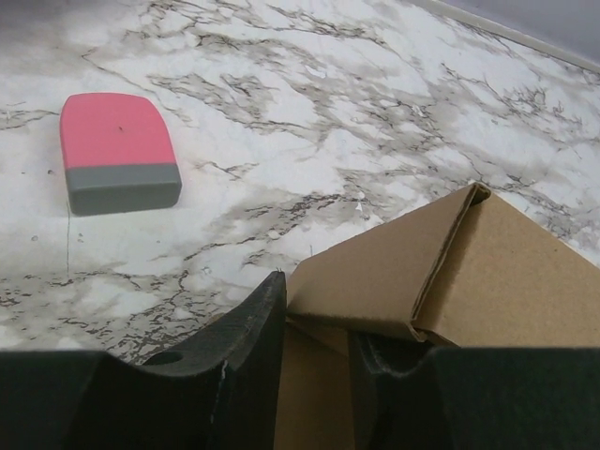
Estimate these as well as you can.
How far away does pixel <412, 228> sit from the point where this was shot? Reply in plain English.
The range from the camera to pixel <412, 228> is 8.7 cm.
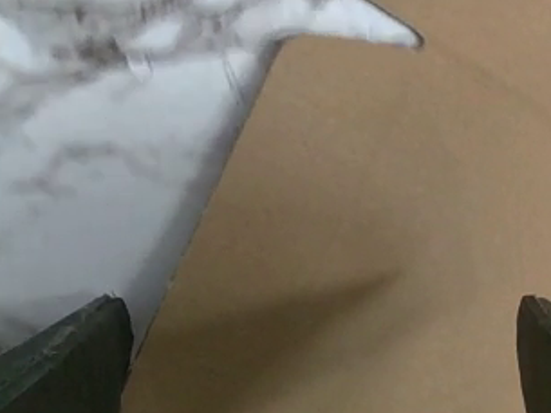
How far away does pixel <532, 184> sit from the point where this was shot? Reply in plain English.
The range from the camera to pixel <532, 184> is 17.7 cm.
